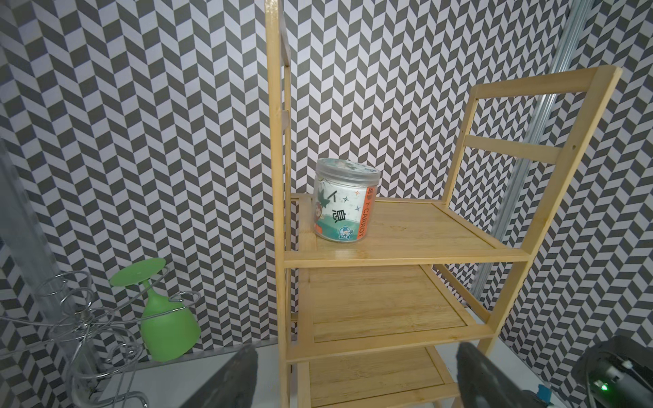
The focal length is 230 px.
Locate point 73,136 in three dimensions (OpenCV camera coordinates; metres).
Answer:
(-0.471, -0.134, 0.398)

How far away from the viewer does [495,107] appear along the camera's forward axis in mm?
670

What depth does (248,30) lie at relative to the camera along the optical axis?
42.4cm

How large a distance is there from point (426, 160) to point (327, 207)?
47.8 centimetres

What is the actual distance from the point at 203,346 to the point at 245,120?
574 millimetres

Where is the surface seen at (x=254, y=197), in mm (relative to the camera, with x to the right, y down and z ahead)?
(-210, -46, 531)

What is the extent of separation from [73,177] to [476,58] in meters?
0.91

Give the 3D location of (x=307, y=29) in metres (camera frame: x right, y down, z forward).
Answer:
(-0.074, -0.357, 0.459)

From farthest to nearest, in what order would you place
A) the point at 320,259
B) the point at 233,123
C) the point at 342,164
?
the point at 233,123
the point at 342,164
the point at 320,259

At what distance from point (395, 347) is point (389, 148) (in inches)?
17.46

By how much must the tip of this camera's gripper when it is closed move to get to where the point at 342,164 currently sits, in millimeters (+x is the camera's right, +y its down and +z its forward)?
(-2, -115, 200)

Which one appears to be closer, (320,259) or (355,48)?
(320,259)

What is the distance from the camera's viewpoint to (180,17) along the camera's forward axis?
1.270 ft

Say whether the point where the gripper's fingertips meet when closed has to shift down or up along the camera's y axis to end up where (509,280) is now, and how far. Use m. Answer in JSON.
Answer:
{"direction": "down", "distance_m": 0.041}

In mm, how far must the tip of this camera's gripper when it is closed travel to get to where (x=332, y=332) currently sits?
269

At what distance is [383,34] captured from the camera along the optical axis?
505mm

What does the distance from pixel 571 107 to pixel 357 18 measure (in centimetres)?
64.4

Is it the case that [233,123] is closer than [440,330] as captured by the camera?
No

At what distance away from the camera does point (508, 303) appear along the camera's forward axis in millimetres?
361

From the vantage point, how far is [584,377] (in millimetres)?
253

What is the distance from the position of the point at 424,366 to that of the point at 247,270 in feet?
1.51

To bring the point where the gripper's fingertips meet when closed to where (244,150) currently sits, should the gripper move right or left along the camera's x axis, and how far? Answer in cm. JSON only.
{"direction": "left", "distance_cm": 21.6}

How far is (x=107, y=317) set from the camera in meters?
0.53

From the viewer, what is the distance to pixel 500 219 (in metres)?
0.83

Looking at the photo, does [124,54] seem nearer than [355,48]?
Yes

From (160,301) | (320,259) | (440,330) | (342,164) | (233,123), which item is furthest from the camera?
(233,123)

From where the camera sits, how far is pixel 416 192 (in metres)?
0.68
